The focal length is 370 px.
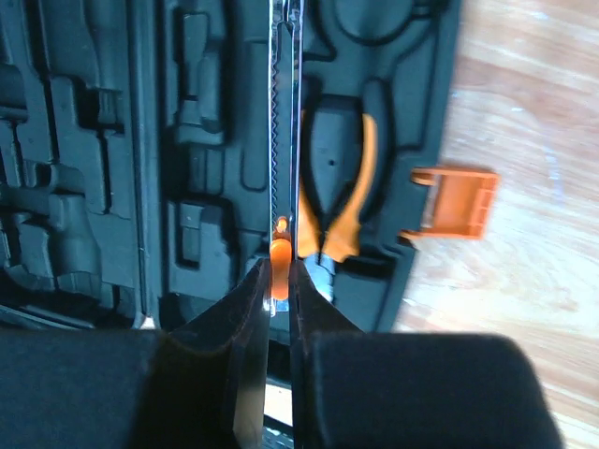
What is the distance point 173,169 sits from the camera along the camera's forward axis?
20.5 cm

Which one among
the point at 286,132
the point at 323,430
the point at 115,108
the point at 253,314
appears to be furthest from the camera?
the point at 115,108

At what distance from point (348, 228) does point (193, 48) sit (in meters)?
0.12

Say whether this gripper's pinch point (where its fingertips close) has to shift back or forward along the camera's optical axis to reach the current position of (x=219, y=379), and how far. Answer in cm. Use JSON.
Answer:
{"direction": "back", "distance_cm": 10.1}

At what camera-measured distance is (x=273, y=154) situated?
131 mm

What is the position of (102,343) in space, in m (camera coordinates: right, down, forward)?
(-0.018, 0.011, 0.033)

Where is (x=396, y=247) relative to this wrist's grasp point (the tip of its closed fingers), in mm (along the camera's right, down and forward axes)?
(55, -7, 30)

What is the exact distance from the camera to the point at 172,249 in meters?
0.22

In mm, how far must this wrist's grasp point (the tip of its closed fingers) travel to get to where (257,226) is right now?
74

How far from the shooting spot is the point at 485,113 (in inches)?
7.11

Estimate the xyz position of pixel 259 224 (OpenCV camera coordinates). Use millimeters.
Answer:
(-22, 1, 219)

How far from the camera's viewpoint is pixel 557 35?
0.538ft

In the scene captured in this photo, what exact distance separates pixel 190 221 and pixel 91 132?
77mm

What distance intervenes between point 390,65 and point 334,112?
3.4cm

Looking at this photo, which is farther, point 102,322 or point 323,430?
point 102,322

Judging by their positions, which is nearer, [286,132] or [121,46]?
[286,132]

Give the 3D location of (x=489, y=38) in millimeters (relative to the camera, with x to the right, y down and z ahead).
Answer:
(91, -87, 170)

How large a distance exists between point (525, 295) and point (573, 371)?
0.06 metres

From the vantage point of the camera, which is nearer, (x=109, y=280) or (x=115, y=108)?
(x=115, y=108)

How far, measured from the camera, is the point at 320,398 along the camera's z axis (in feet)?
0.10

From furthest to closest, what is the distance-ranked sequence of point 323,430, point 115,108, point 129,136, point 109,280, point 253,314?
point 109,280, point 115,108, point 129,136, point 253,314, point 323,430

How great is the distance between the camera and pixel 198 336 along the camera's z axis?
0.07 m

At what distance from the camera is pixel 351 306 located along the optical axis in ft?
0.66

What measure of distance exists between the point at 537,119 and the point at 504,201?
0.141 feet

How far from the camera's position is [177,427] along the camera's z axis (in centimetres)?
4.1

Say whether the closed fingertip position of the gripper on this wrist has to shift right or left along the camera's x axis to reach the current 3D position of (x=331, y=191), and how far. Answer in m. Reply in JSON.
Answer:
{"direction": "right", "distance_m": 0.025}

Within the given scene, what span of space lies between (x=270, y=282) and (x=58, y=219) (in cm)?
19.4
